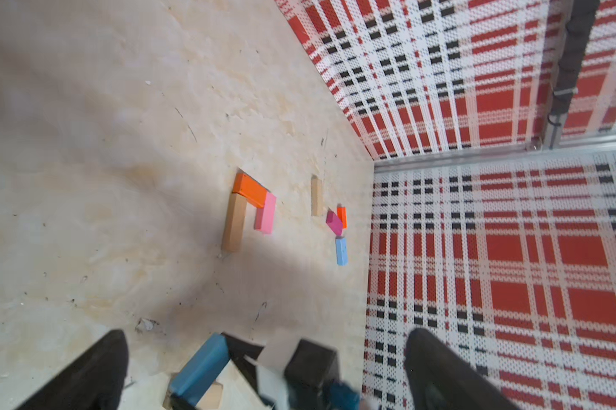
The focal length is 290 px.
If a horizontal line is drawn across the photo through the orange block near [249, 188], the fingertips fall below it.
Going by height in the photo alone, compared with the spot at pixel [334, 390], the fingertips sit higher.
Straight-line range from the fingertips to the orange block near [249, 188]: 337mm.
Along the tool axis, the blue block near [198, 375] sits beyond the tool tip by 87mm.
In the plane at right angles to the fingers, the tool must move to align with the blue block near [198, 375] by 58mm to the left and 161mm down.
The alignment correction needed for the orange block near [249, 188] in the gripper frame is 24mm to the left and 112mm down.
